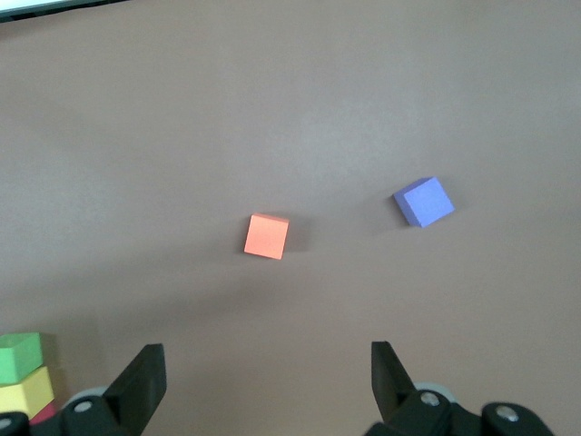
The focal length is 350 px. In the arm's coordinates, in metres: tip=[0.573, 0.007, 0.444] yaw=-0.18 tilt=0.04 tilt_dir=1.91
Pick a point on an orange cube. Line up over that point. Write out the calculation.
Orange cube: pixel (267, 232)
Spot straight below the gripper: (289, 232)
Error right in the image ~ -0.032 m
Error up in the image ~ 0.009 m
Image right, in the arm's axes = (cos(yaw), sin(yaw)) = (cos(-0.18), sin(-0.18)) = (0.984, -0.179)
Image up, in the arm's axes = (-sin(yaw), cos(yaw)) = (0.179, 0.984)
Move = error right * image right + error up * image up = -0.032 * (0.984, -0.179) + 0.009 * (0.179, 0.984) = (-0.030, 0.015) m
Goal = tip + move = (0.573, 0.007) + (-0.030, 0.015) = (0.543, 0.022) m
Length of the move = sqrt((-0.030)**2 + 0.015**2) = 0.034 m
Lined up to begin with (within 0.02 m)? 0.034 >= 0.02, so no
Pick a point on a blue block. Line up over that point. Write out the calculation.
Blue block: pixel (424, 203)
Spot straight below the gripper: (289, 232)
Error right in the image ~ 0.213 m
Error up in the image ~ 0.049 m
Image right, in the arm's axes = (cos(yaw), sin(yaw)) = (cos(-0.18), sin(-0.18)) = (0.984, -0.179)
Image up, in the arm's axes = (-sin(yaw), cos(yaw)) = (0.179, 0.984)
Move = error right * image right + error up * image up = 0.213 * (0.984, -0.179) + 0.049 * (0.179, 0.984) = (0.218, 0.010) m
Goal = tip + move = (0.573, 0.007) + (0.218, 0.010) = (0.791, 0.017) m
Length of the move = sqrt(0.218**2 + 0.010**2) = 0.218 m
Lined up to begin with (within 0.02 m)? 0.218 >= 0.02, so no
